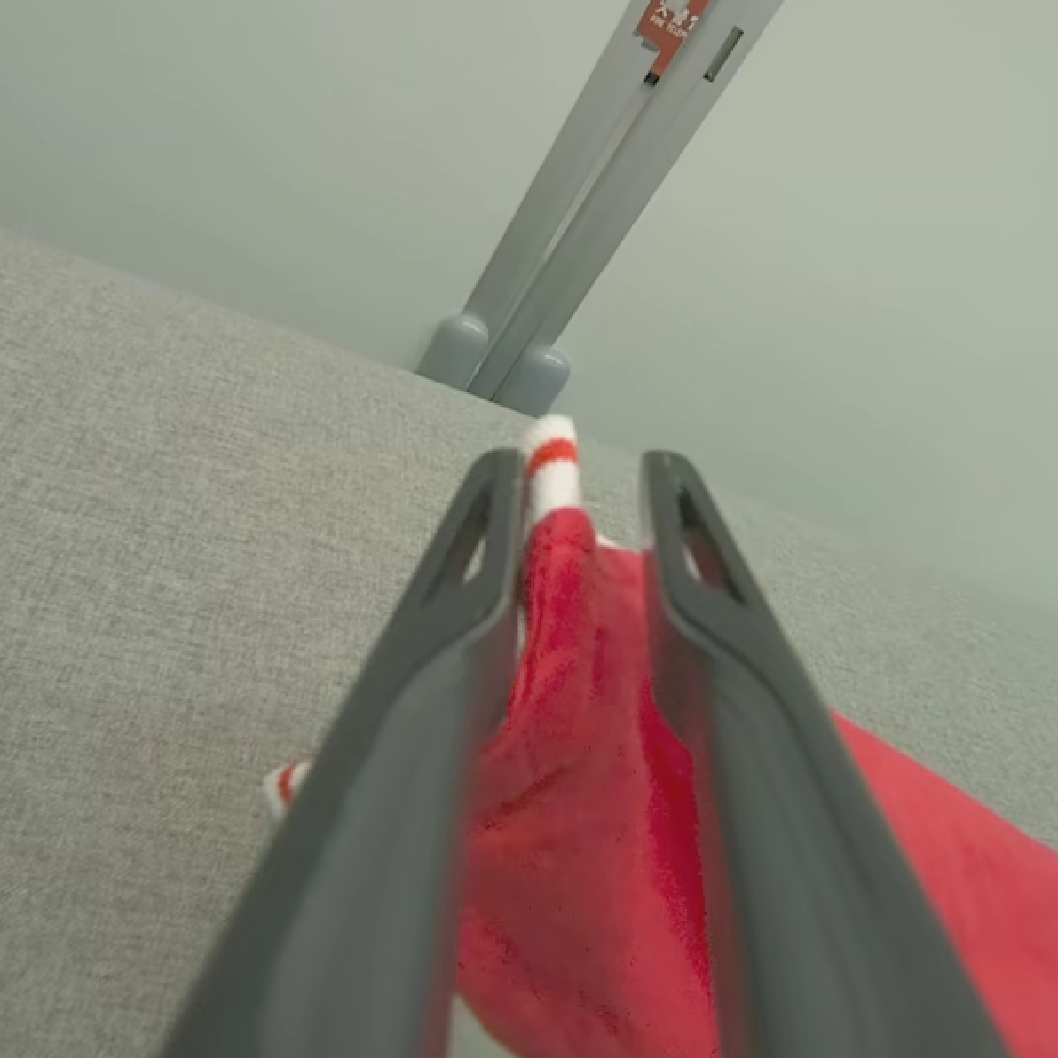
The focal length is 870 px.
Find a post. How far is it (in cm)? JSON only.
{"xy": [583, 206], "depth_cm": 60.3}
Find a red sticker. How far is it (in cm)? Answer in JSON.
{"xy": [675, 22], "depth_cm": 52.6}
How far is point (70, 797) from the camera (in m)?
0.175
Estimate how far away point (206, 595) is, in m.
0.223
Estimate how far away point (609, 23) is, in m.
0.524
